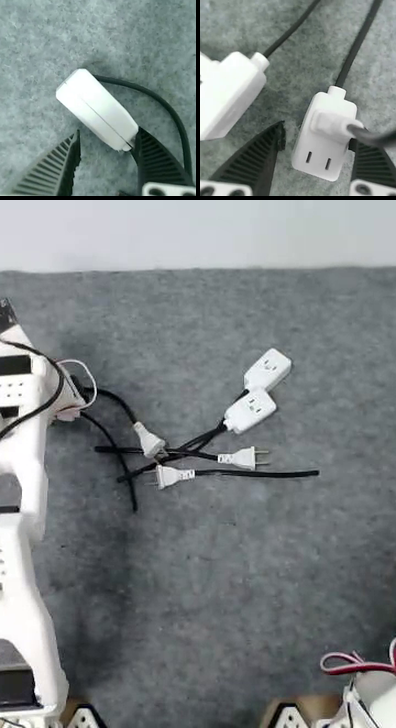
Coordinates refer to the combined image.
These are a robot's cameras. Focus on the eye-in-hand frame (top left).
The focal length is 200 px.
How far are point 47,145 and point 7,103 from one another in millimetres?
40

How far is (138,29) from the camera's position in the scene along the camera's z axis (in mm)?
133

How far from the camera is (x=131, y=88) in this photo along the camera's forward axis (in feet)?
0.450

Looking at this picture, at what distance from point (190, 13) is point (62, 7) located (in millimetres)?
84

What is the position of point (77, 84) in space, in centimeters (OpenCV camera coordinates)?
(-1.1, -0.7, 11.1)

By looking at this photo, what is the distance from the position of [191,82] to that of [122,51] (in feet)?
0.178

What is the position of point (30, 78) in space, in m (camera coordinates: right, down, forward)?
(-0.045, -0.013, 0.134)

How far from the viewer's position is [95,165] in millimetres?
143

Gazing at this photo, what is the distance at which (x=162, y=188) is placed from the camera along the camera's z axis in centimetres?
7.3

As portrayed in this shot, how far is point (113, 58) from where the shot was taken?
136 mm

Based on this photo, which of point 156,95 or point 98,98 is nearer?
point 98,98

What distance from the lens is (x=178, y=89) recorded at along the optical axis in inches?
5.66

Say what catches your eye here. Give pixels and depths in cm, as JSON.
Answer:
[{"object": "outlet socket", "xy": [93, 108], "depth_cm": 11.2}]

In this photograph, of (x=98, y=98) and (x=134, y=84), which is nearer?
(x=98, y=98)

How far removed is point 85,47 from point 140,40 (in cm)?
3.7

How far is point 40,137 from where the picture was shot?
143mm

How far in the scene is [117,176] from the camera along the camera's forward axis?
0.481 ft
